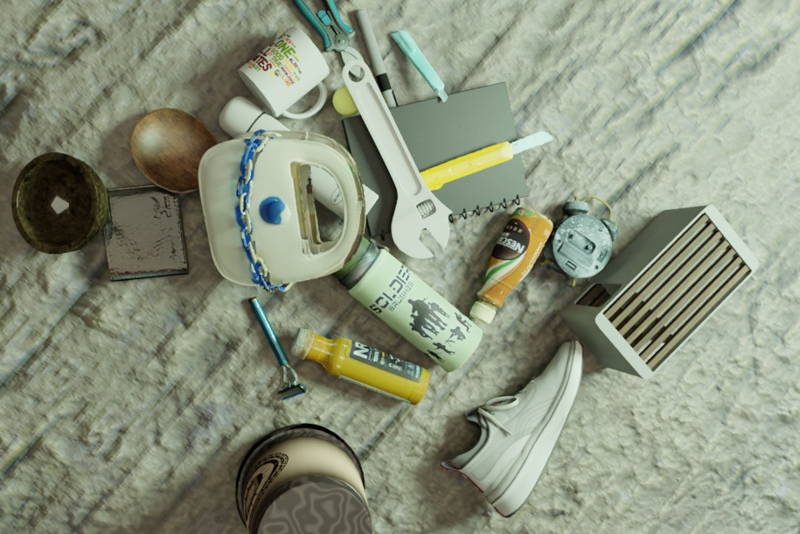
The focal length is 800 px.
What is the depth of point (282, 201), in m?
0.93
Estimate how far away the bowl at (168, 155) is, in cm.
102.5
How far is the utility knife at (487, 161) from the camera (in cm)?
108.7
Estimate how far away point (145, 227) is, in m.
1.01
